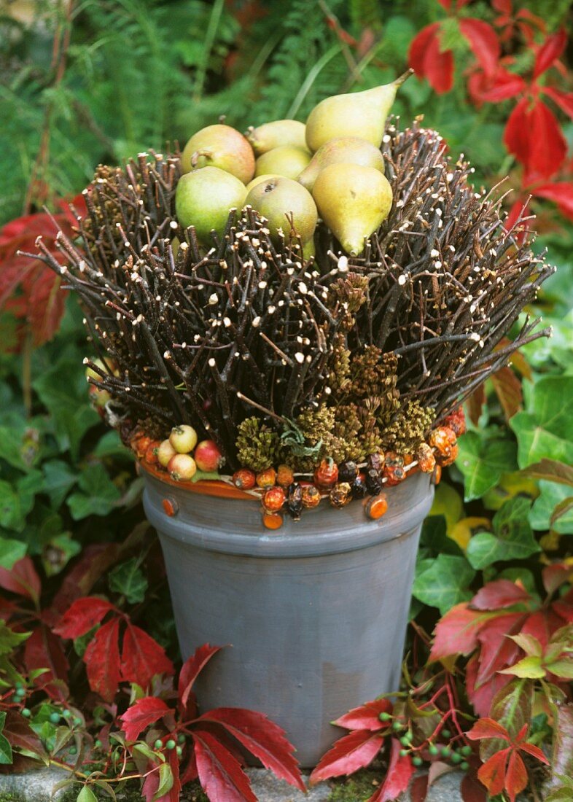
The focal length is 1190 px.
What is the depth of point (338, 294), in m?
0.760
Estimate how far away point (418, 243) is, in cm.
81.9
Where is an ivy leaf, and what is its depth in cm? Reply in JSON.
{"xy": [504, 536], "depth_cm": 98.3}
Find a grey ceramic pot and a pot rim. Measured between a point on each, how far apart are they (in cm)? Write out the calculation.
Grey ceramic pot: at (292, 603), depth: about 83.2 cm
Pot rim: at (290, 536), depth: about 80.9 cm
Gap across the image: about 5.0 cm
Depth gap = 83.2 - 80.9 = 2.3 cm
Total distance = sqrt(gap across the image^2 + depth gap^2) = sqrt(5.0^2 + 2.3^2) = 5.5 cm
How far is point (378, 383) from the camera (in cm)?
80.0
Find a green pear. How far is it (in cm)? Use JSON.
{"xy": [353, 115], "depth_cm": 85.7}
